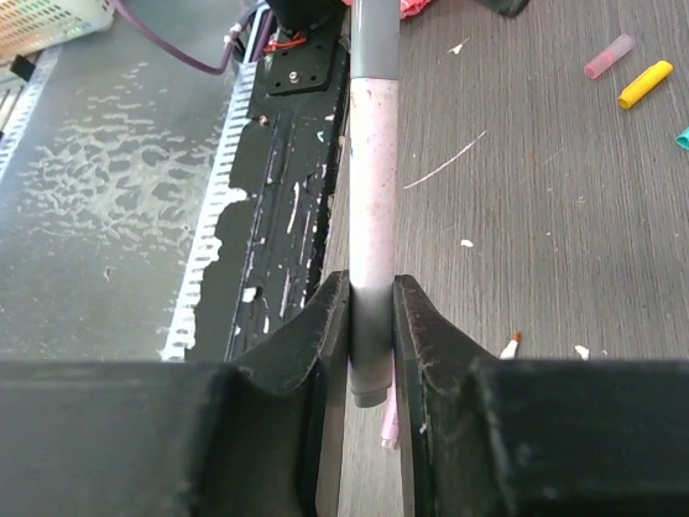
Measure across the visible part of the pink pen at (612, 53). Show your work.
Actual span ≈ 4.4 cm
Endpoints: (586, 75), (631, 38)
Span in pixels = √((631 − 586)² + (75 − 38)²) = 58 px
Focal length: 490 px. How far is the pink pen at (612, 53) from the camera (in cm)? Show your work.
Distance = focal length × actual span ÷ span in pixels = 490 × 4.4 ÷ 58 = 37.2 cm
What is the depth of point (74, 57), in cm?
66.5
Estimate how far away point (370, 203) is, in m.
0.126
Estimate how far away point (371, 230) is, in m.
0.128
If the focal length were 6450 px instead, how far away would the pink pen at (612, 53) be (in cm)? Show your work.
Distance = focal length × actual span ÷ span in pixels = 6450 × 4.4 ÷ 58 = 489.3 cm
